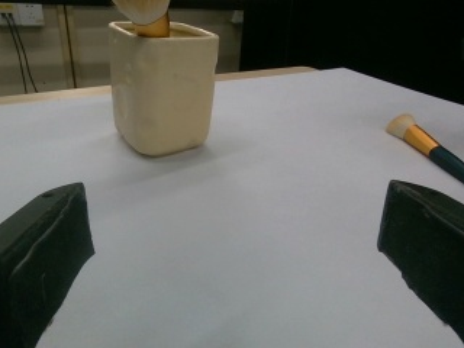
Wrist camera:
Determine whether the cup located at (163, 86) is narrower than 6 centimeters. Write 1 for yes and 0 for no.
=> 0
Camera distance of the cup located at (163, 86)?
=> Approximately 10.3 inches.
